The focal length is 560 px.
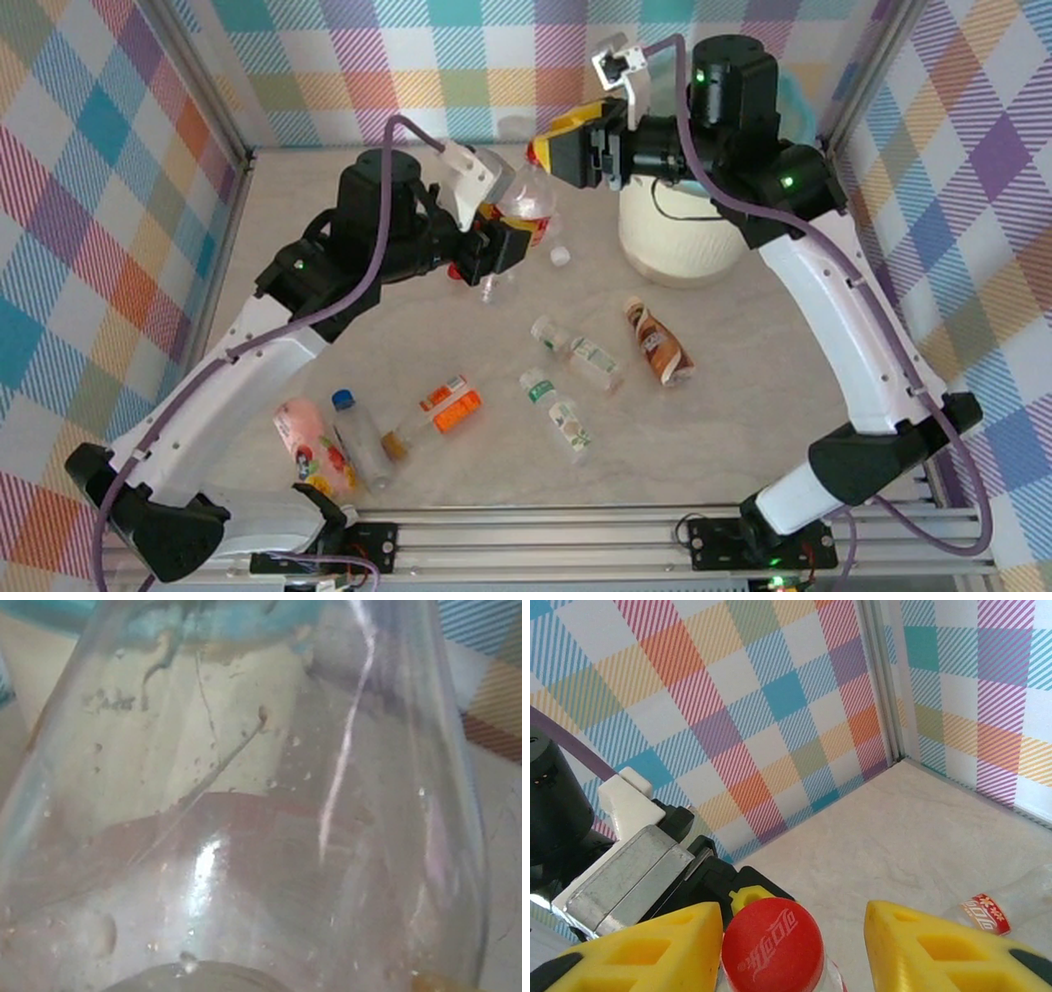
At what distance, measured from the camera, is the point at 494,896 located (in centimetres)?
56.2

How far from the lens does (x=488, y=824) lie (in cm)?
62.3

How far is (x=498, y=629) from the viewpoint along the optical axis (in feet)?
2.218

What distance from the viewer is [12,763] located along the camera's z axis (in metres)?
0.589

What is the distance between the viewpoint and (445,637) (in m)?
0.715

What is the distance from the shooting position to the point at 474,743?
30.92 inches

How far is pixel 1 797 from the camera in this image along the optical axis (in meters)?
0.557

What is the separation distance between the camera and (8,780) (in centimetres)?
57.3

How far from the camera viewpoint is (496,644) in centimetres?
68.9
